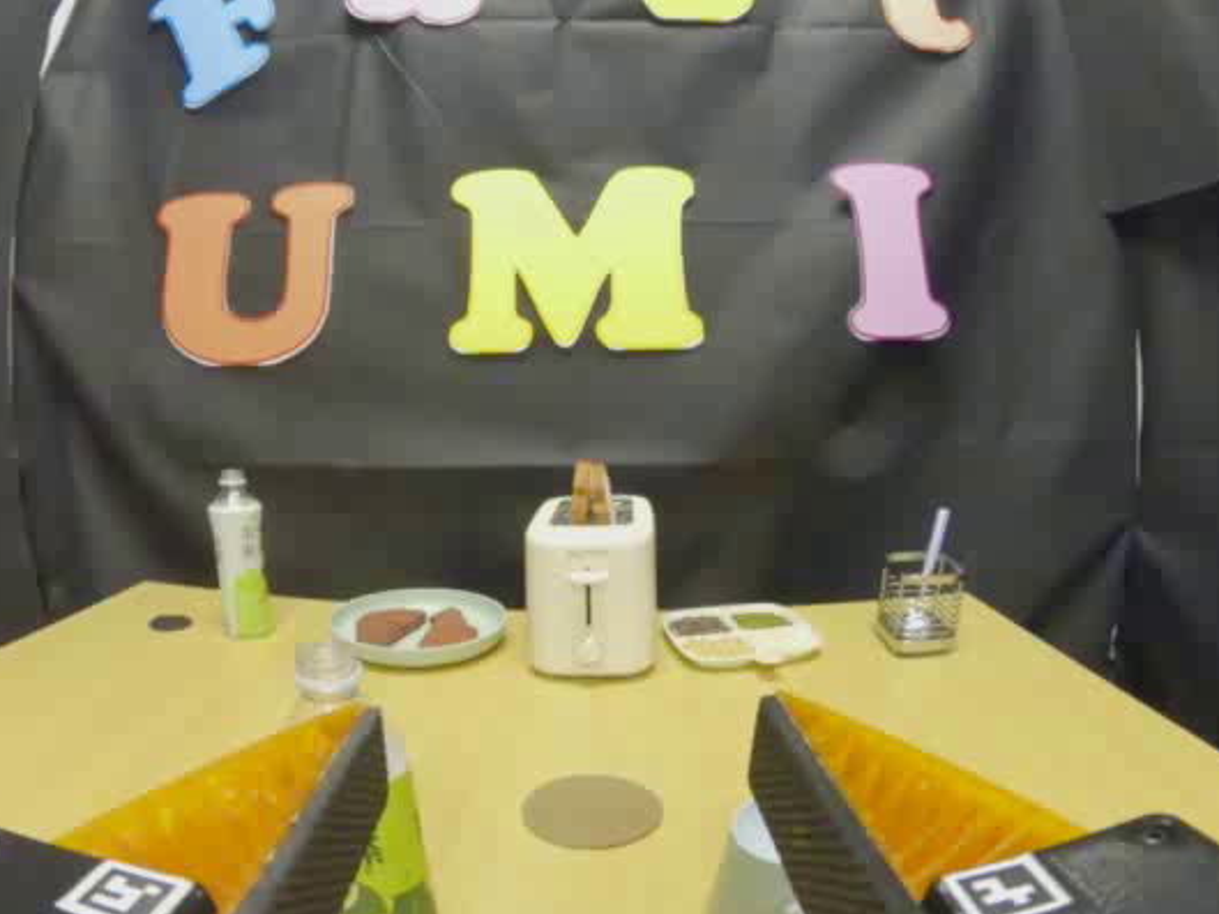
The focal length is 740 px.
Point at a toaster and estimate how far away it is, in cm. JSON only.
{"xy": [591, 583], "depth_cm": 64.3}
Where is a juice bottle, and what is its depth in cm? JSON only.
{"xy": [395, 869], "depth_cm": 26.5}
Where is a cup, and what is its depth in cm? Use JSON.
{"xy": [756, 892], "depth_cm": 25.6}
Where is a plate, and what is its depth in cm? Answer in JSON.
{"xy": [420, 627], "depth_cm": 76.0}
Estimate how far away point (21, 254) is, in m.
0.87
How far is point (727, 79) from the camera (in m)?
0.99
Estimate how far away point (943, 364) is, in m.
0.96
